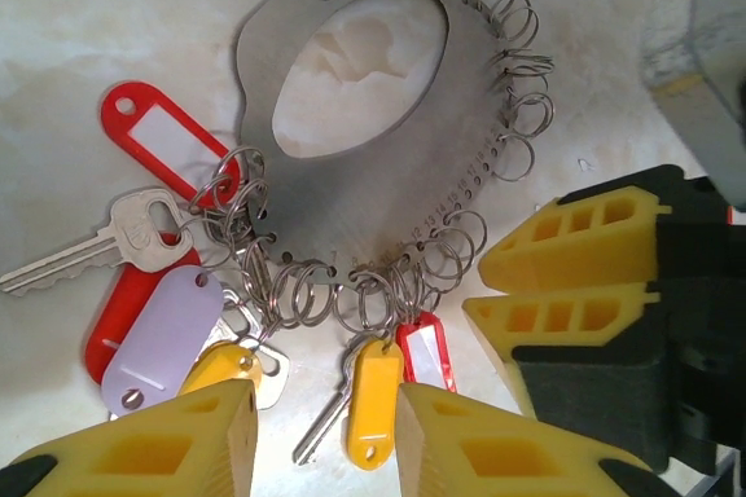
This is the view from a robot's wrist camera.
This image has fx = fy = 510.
> With x counting up from the image's left edge, would assigning the yellow-tagged key at (x=378, y=368)'s x to the red tag at (x=143, y=122) by mistake give an x that is too small or too large?
too large
> From the camera's view, does putting your hand on the right side of the yellow-tagged key at (x=378, y=368) and pushing move the yellow-tagged key at (x=378, y=368) toward the red tag at (x=143, y=122)?
yes
> Nudging the silver key at (x=131, y=238) so it sits further from the image's vertical centre line means moving it which way, left or right?
left
